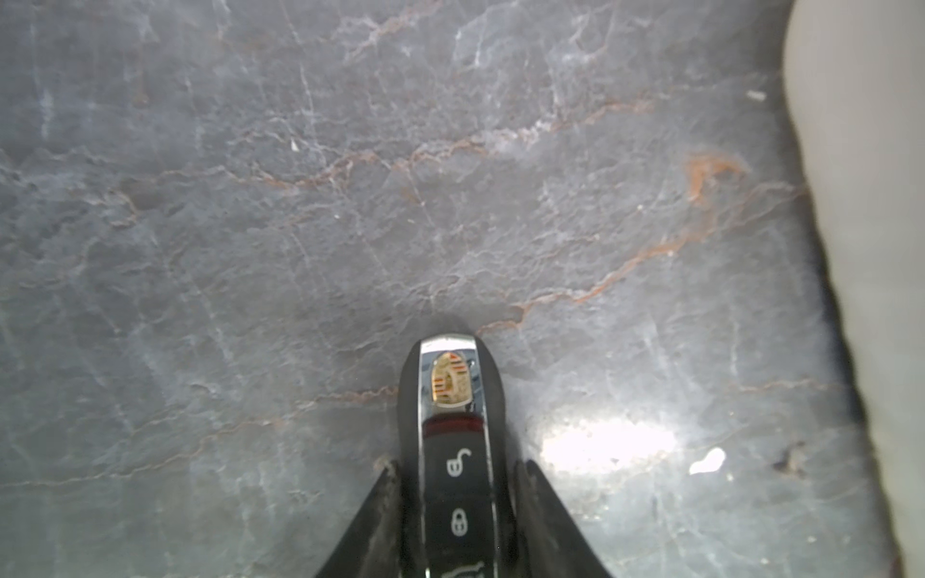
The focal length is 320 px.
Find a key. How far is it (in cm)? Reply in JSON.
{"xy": [453, 400], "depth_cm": 8.3}
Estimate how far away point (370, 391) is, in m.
0.096
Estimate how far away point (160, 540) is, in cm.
9.6
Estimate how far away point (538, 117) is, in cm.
9.4
